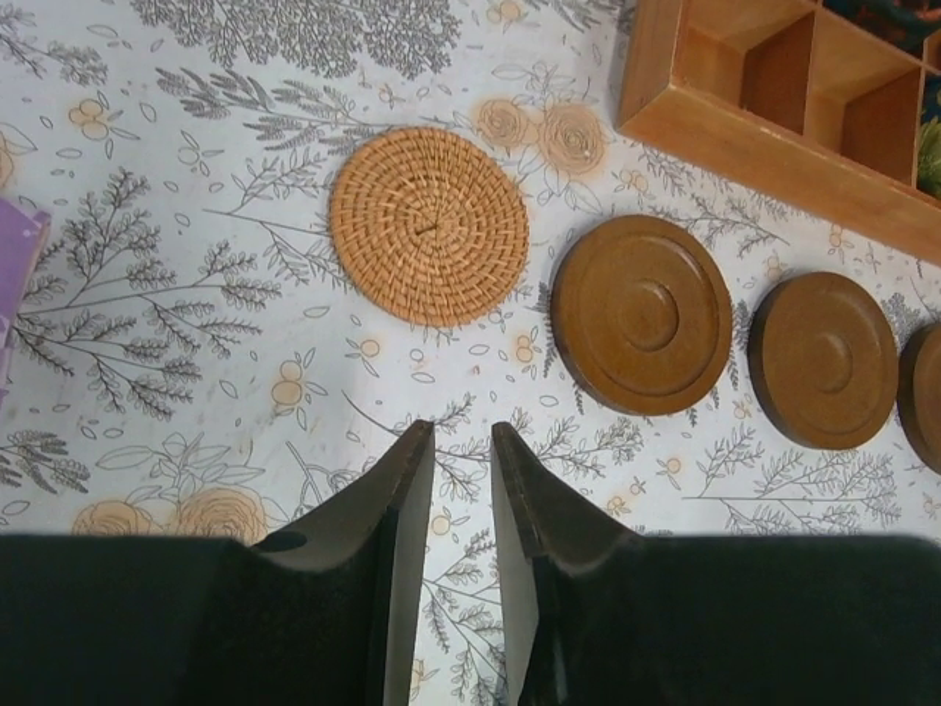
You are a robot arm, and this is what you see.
how far ahead along the gripper direction is the tan woven coaster seen at 430,227
(a) 30 centimetres
(b) 134 centimetres
(c) 14 centimetres
(d) 64 centimetres
c
Is the gripper more to the left than the tan woven coaster seen at 430,227 is?
(a) Yes
(b) No
b
The brown coaster seen at 641,305 — how far ahead of the fingertips along the approach axis?
(a) 30 centimetres
(b) 21 centimetres
(c) 14 centimetres
c
The gripper needs to line up with the brown coaster seen at 641,305; what side-to-side move does that take?
(a) right 10 centimetres
(b) left 10 centimetres
a
